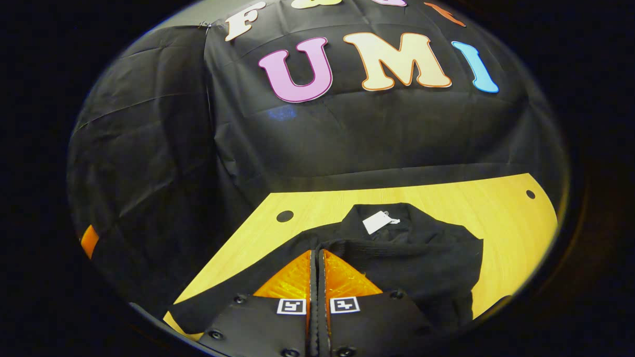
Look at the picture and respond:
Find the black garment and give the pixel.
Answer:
(431, 269)

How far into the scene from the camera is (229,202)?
0.750 meters

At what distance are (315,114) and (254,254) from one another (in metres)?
0.555

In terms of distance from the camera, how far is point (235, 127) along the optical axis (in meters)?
0.677

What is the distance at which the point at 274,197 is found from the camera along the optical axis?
592 mm

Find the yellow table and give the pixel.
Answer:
(504, 217)

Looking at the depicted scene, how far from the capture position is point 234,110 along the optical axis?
0.642m

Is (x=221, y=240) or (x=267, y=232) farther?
(x=221, y=240)

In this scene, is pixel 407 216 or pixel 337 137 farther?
pixel 337 137

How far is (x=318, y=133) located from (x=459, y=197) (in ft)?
1.788

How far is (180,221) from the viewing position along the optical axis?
0.469m

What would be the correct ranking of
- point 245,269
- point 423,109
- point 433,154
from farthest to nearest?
point 433,154 > point 423,109 > point 245,269

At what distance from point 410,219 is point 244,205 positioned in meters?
0.744

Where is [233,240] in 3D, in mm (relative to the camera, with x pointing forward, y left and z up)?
(385, 219, -181)

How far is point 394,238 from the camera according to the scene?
0.305 m

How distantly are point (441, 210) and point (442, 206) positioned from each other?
2.0 cm

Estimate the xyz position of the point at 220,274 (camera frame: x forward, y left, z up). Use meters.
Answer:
(0.270, 0.210, -0.229)

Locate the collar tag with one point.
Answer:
(376,221)

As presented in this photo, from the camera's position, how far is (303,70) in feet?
1.724

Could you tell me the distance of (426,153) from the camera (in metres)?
0.564
